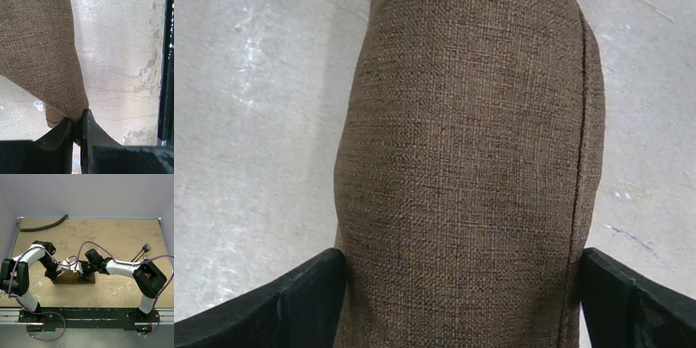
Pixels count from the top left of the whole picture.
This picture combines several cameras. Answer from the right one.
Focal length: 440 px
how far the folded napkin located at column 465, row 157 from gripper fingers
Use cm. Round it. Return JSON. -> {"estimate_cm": 4}
